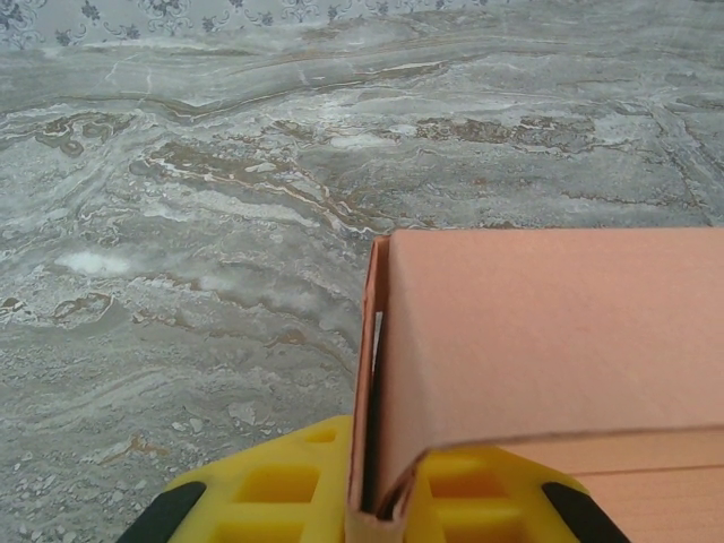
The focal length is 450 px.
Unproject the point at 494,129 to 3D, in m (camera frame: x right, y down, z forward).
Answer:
(0.082, -0.092, 0.285)

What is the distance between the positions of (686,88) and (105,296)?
0.412m

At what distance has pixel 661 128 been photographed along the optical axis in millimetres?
295

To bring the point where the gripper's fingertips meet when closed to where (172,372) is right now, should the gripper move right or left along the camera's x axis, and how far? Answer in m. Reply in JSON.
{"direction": "left", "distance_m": 0.073}

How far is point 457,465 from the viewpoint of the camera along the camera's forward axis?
0.070m

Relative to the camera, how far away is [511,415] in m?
0.045

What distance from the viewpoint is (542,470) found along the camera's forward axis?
6.6 centimetres

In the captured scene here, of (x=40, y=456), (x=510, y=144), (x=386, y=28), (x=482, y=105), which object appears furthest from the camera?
(x=386, y=28)

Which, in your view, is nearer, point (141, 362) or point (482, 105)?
point (141, 362)

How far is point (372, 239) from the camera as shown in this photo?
21.3cm

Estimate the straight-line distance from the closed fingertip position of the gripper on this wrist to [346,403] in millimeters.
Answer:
67

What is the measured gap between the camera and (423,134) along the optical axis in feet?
0.913

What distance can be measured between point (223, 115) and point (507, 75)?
0.701 ft

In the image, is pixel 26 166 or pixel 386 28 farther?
pixel 386 28

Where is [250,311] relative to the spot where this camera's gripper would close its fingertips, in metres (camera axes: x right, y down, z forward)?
(-0.049, -0.019, 0.090)

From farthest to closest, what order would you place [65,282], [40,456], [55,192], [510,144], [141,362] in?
[510,144], [55,192], [65,282], [141,362], [40,456]

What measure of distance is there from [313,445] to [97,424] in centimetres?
11.3

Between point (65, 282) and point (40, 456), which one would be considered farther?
point (65, 282)

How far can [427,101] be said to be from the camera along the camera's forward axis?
1.006ft

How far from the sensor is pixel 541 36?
39.5cm

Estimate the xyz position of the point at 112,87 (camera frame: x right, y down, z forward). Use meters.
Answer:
(-0.176, -0.127, 0.303)

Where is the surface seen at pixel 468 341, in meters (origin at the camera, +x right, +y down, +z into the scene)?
(0.012, 0.008, 0.052)

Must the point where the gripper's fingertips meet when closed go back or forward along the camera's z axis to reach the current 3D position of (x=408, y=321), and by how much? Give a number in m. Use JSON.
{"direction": "back", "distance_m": 0.037}

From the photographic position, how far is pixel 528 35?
0.394m

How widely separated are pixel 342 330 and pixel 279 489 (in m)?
0.108

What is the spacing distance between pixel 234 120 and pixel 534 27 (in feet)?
0.992

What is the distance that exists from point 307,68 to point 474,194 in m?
0.179
